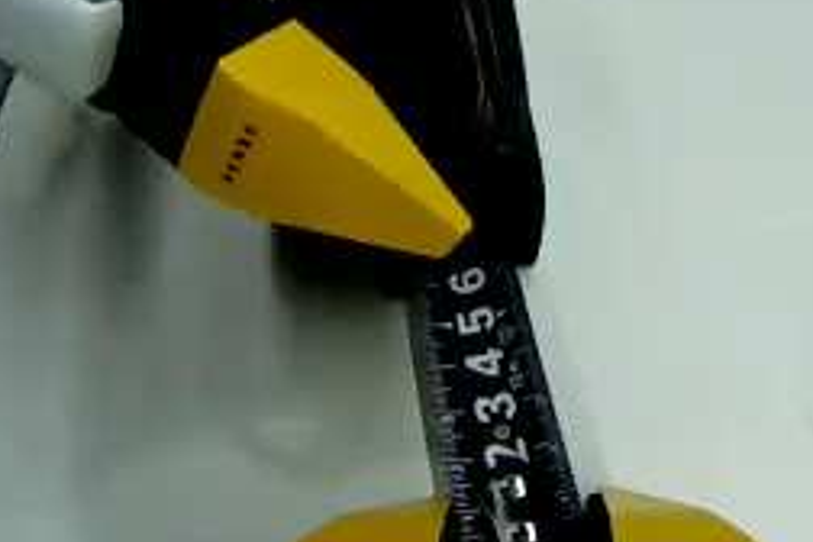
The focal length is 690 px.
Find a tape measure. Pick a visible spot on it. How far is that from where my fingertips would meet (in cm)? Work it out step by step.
Where the fingertips would meet: at (522, 490), depth ≈ 12.5 cm
Tape measure: at (488, 408), depth ≈ 12.4 cm
Ahead = object depth − fingertip depth = 12.4 − 12.5 = -0.1 cm
Right of the fingertips ≈ -0.7 cm
Down from the fingertips ≈ -1.8 cm
Total distance = √(ahead² + right² + down²) = √((-0.1)² + (-0.7)² + (-1.8)²) = 1.9 cm
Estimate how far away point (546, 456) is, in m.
0.117
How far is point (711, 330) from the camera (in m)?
0.143
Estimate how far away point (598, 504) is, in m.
0.102
